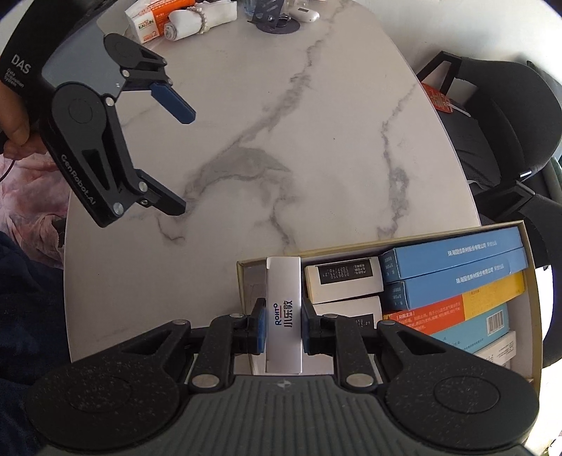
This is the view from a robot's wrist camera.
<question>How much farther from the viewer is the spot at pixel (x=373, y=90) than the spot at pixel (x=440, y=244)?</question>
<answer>With the spot at pixel (x=440, y=244) set to zero depth, the spot at pixel (x=373, y=90) sits at 17.5 cm.</answer>
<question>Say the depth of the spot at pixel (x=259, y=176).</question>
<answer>From the lens, the spot at pixel (x=259, y=176) is about 30.1 cm away.</answer>
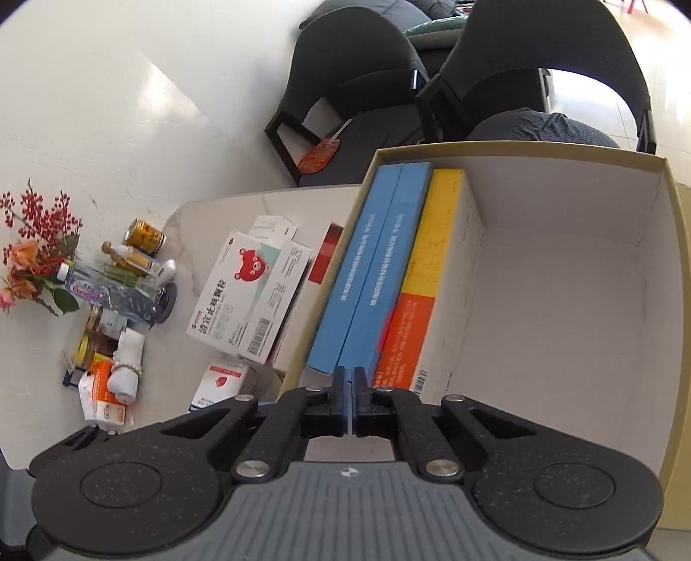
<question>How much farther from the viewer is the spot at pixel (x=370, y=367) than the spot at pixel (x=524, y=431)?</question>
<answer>With the spot at pixel (x=524, y=431) set to zero depth, the spot at pixel (x=370, y=367) sits at 12.5 cm.</answer>
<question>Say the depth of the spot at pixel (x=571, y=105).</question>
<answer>From the lens, the spot at pixel (x=571, y=105) is about 105.5 cm away.</answer>
